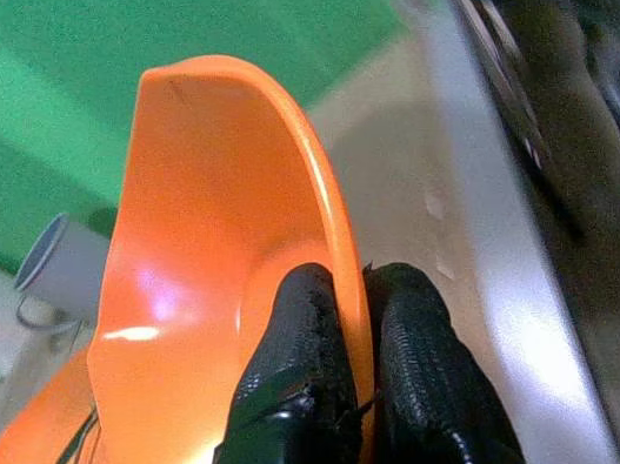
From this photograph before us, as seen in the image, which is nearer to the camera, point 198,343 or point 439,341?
point 439,341

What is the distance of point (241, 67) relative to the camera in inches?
4.71

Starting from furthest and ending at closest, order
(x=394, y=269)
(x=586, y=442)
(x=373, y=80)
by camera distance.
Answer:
(x=373, y=80) → (x=586, y=442) → (x=394, y=269)

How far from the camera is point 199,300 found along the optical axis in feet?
0.734

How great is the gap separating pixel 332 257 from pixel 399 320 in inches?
0.66

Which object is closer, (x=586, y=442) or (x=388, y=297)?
(x=388, y=297)

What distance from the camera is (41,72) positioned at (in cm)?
34.4

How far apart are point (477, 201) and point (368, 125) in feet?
0.355

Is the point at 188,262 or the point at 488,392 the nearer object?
the point at 488,392

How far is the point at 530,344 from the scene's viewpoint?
146 mm

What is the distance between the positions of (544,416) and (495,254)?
60mm

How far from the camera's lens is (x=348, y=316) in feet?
0.247

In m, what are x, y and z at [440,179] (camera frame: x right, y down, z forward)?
(0.059, -0.024, 0.214)

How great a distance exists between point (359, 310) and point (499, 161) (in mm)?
148

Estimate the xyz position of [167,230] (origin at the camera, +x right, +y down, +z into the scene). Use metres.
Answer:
(-0.066, 0.000, 0.221)

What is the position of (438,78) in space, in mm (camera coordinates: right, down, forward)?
(69, -83, 257)

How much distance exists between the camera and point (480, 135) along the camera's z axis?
0.699 ft

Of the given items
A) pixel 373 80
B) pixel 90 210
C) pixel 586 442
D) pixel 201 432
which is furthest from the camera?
pixel 90 210

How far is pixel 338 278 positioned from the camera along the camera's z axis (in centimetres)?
7.9

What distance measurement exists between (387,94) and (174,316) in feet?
0.572

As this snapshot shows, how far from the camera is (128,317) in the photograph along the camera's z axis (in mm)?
233

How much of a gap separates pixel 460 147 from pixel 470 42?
0.085 metres

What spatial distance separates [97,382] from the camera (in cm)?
22.3
